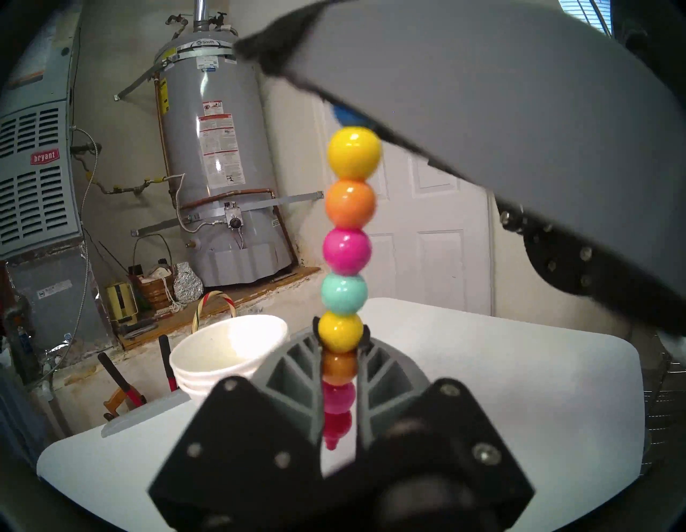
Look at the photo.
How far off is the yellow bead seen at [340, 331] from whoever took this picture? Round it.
The distance between the lens and the yellow bead seen at [340, 331] is 0.1 m.
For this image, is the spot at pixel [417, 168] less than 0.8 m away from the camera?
No
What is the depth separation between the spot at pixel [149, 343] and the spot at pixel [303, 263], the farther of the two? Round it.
Along the optical axis, the spot at pixel [303, 263] is offset behind the spot at pixel [149, 343] by 0.9 m.
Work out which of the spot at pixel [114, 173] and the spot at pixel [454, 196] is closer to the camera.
Of the spot at pixel [114, 173] and the spot at pixel [454, 196], the one in front from the camera's view is the spot at pixel [454, 196].
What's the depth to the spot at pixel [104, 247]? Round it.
The spot at pixel [104, 247] appears at a camera distance of 1.3 m.
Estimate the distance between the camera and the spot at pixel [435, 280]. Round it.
The depth of the spot at pixel [435, 280] is 1.3 m.
